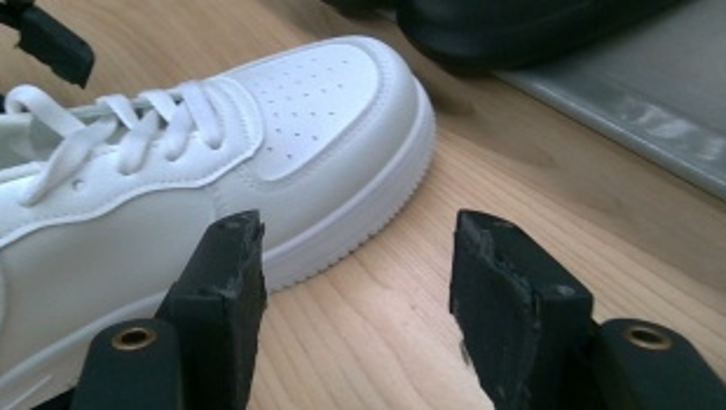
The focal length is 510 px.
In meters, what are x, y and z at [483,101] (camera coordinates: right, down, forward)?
(0.060, -0.052, 0.267)

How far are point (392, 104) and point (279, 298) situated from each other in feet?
0.31

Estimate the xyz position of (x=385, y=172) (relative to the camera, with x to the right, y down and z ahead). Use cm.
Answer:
(0.8, -1.3, 21.0)

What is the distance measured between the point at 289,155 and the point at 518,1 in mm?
140

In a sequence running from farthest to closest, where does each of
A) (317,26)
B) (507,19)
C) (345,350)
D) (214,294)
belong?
(317,26) → (507,19) → (345,350) → (214,294)

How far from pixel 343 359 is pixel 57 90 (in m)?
0.29

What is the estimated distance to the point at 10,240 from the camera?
14.6 cm

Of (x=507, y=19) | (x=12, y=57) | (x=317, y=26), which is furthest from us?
(x=12, y=57)

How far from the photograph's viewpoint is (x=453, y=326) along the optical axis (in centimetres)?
20.0

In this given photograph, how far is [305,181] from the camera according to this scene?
19.1 centimetres

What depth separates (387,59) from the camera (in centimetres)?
21.2

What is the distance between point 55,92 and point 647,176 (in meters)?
0.36

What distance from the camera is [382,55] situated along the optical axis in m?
0.21

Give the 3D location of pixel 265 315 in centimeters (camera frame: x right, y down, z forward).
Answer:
(-4.2, 4.8, 21.6)

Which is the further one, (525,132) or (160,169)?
(525,132)

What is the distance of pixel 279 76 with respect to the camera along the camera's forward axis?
212 millimetres

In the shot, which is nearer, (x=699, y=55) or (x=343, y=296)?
(x=343, y=296)

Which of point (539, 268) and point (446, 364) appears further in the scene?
point (446, 364)

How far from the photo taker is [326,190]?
0.645ft

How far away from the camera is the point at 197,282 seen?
7.4 centimetres

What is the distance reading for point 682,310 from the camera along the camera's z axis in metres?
0.19

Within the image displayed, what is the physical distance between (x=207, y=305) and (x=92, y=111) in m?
0.14

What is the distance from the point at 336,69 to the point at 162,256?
0.10 m
